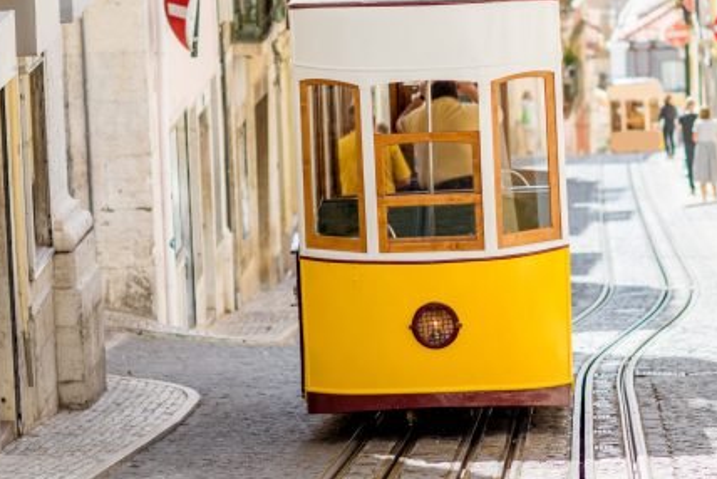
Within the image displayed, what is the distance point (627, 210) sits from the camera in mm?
43836

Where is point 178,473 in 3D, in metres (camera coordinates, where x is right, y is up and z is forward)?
(-0.95, -1.24, 14.39)

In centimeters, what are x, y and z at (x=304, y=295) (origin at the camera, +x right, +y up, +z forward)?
(-31, -32, 1542)

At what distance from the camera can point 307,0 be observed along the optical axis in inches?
597

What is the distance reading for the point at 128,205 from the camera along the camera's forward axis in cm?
2400

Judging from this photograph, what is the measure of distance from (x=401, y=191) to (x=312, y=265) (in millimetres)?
734

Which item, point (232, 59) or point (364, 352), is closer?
point (364, 352)

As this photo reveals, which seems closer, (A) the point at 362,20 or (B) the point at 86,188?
(A) the point at 362,20

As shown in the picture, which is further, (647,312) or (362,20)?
(647,312)

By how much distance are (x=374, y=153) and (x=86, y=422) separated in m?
3.43

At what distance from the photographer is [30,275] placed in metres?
17.5

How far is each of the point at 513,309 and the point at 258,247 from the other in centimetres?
1842

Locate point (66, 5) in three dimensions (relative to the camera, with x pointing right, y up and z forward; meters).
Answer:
(-1.93, 1.54, 17.92)

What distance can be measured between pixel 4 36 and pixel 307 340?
2.46 metres

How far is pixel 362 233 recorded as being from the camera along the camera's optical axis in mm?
15080

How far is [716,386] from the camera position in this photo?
18041 mm

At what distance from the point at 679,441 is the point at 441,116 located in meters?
2.28

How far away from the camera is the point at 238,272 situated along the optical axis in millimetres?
31184

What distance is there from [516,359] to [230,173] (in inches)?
632

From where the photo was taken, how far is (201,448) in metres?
15.6

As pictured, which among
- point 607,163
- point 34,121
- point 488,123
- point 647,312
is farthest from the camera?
point 607,163

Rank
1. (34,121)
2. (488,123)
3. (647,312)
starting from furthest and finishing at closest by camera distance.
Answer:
(647,312) > (34,121) > (488,123)

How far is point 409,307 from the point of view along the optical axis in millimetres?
15049
